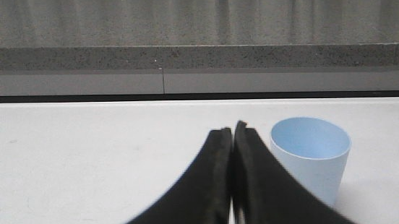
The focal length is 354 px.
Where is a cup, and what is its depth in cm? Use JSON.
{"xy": [311, 159], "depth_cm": 30.8}
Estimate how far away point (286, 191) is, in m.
0.08
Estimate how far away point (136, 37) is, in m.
0.60
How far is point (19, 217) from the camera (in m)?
0.35
